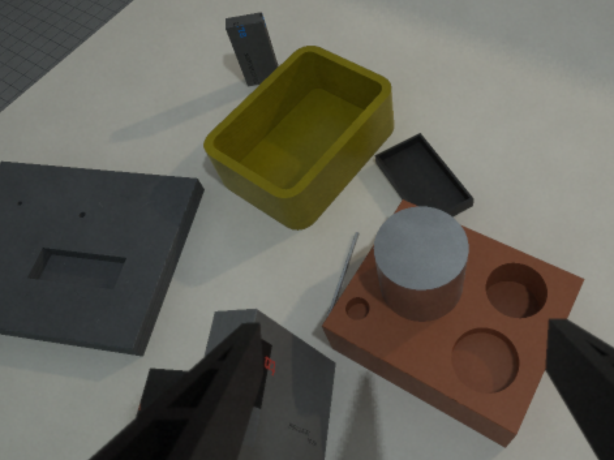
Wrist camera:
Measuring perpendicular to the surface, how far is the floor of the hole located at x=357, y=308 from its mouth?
approximately 1.1 cm
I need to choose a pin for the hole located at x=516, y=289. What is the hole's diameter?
approximately 3.7 cm
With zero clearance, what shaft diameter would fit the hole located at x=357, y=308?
approximately 1.5 cm
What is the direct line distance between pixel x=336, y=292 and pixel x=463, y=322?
approximately 10.4 cm
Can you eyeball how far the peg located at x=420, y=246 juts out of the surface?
approximately 4.9 cm
